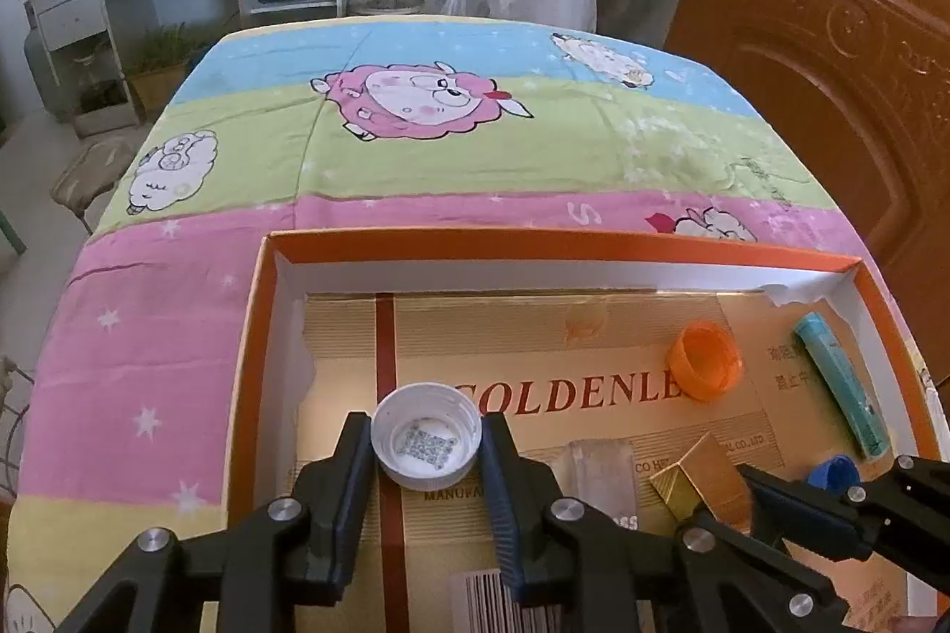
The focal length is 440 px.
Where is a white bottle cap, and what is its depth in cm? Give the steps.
Position in the image: (427, 444)
Endpoints: (425, 382), (425, 491)
Size in pixels = 491 − 382 = 109 px
Real size ≈ 3.1 cm
Distance = focal length × real size ÷ size in pixels = 440 × 3.1 ÷ 109 = 12.5 cm
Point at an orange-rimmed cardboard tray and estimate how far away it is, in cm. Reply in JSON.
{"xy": [548, 246], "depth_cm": 14.4}
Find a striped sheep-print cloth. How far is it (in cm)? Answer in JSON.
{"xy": [433, 126], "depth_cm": 22.9}
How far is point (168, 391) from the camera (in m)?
0.131
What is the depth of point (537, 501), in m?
0.082
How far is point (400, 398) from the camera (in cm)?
12.3
